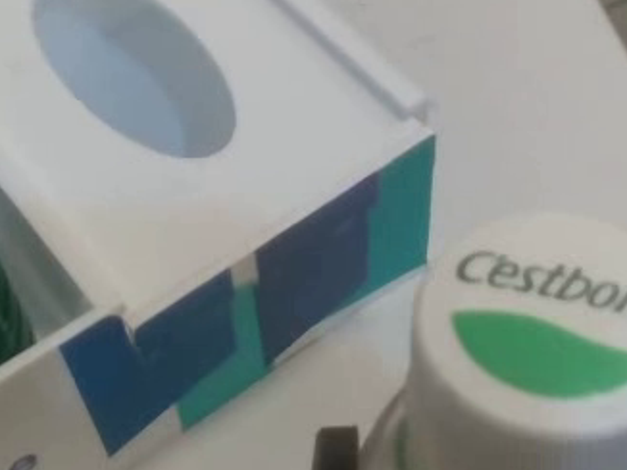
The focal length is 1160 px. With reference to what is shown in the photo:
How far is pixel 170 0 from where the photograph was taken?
34.5cm

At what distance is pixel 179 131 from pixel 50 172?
1.44 inches

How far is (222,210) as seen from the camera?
11.79 inches

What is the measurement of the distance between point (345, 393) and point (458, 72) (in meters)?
0.135

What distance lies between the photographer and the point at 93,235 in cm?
29.6

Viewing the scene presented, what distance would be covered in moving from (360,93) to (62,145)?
82 millimetres

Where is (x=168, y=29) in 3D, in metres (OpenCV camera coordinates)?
(-0.042, -0.059, 0.340)

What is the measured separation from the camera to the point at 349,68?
0.323 metres

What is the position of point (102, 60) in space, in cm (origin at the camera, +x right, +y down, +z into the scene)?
(-6.1, -5.0, 33.7)

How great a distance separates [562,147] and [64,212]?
0.178 meters

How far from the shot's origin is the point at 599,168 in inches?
15.41

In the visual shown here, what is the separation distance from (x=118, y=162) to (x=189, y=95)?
0.101 ft

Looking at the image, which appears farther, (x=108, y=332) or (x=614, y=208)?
(x=614, y=208)

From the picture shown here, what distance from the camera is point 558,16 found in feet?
1.419

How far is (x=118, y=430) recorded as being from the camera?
0.308m

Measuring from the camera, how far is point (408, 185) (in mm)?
312

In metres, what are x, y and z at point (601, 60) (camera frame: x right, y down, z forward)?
(0.102, -0.062, 0.419)

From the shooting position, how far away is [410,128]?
1.008 ft

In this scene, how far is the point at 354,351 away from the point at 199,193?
7.8 centimetres
